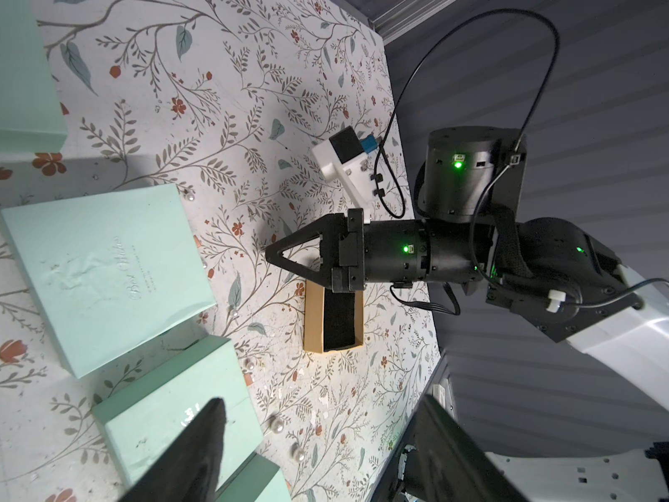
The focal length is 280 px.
(1) Tell me the sideways distance I'd have to cover to line up with the mint-green box lid at (105, 279). Tell me briefly.
Solution: 130 mm left, more or less.
(2) What's the distance from my viewpoint to the mint-green box lid at (105, 279)? Tell me briefly.
Solution: The camera is 171 mm from the mint-green box lid at (105, 279).
